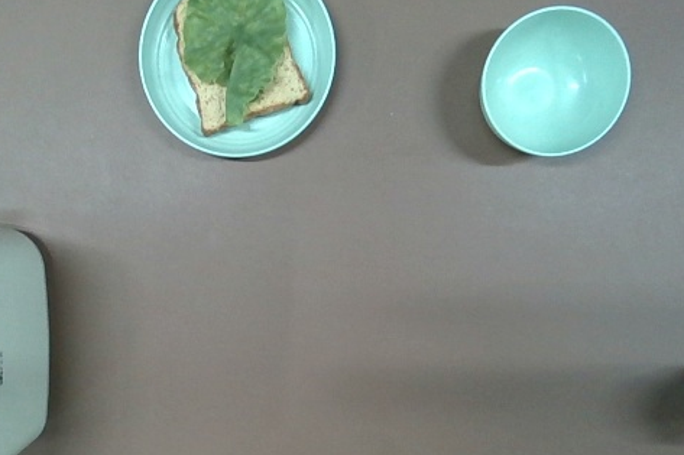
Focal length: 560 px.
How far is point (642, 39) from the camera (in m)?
0.56
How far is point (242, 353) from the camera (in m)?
0.63
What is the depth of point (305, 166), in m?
0.59
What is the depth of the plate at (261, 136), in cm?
56.9
